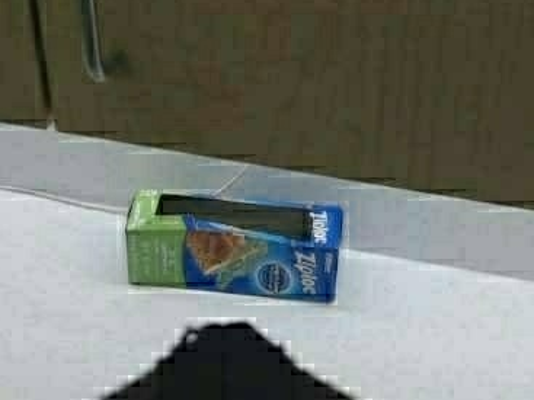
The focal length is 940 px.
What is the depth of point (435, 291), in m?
0.779
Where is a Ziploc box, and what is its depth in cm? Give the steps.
Location: (207, 243)
Endpoints: (126, 234), (338, 254)
Span in the image = √((338 − 126)² + (254 − 234)²) = 213 px
Real span ≈ 16.7 cm
Depth = focal length × real span / span in the image = 940 × 16.7 / 213 = 73.7 cm
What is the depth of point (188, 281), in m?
0.775
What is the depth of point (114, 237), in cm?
81.8
